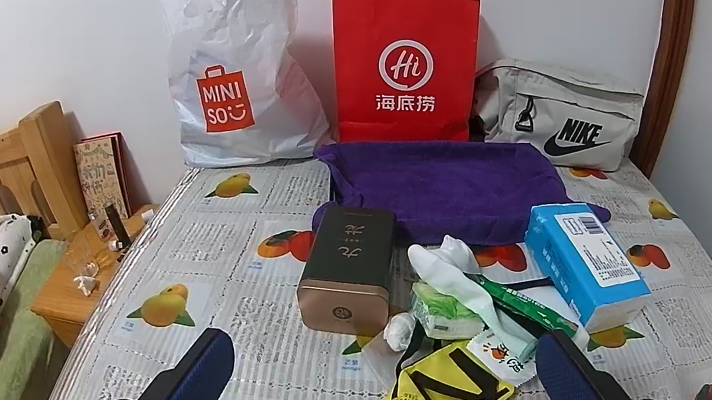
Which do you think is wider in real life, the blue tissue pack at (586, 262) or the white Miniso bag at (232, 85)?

the white Miniso bag

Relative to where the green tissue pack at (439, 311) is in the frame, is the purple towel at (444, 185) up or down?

up

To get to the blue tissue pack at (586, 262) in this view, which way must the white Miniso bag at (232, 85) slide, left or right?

right

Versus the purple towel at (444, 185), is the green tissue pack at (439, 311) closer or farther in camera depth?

closer

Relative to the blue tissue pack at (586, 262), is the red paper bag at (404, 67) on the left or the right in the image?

left

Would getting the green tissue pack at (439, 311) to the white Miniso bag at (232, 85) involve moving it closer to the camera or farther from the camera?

farther

